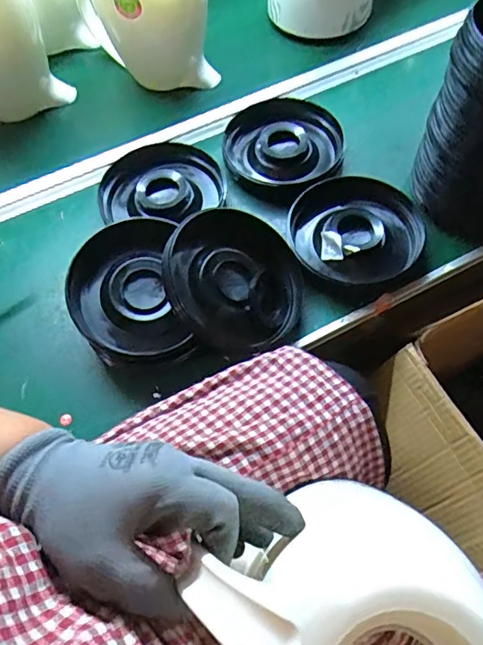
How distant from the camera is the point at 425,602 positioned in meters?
0.219

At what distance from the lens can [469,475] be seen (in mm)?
542

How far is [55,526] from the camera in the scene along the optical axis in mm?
256

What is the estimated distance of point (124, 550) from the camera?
0.252 meters

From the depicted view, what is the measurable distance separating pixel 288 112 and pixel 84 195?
0.939 ft

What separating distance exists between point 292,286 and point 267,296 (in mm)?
32

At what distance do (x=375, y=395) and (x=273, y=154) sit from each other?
334mm

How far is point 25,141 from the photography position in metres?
0.787

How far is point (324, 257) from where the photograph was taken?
23.48 inches

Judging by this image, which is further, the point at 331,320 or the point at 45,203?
the point at 45,203

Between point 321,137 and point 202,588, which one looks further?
point 321,137

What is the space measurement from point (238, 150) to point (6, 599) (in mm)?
587

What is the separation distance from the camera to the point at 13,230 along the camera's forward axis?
0.644m

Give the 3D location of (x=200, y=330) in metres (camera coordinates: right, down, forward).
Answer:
(-0.042, 0.008, 0.524)

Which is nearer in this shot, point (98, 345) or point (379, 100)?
point (98, 345)

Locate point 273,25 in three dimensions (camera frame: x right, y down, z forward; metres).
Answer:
(0.053, -0.495, 0.854)

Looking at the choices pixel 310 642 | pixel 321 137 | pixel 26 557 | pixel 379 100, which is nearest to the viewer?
pixel 310 642

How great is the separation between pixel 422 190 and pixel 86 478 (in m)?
0.531

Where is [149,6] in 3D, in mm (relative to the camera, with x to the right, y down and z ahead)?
(-116, -396, 643)

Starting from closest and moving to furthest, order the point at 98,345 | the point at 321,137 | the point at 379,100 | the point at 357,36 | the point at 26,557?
the point at 26,557 → the point at 98,345 → the point at 321,137 → the point at 379,100 → the point at 357,36

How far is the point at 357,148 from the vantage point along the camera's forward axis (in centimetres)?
71.7

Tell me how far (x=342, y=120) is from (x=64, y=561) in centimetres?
68.6

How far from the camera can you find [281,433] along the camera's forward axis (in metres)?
0.431
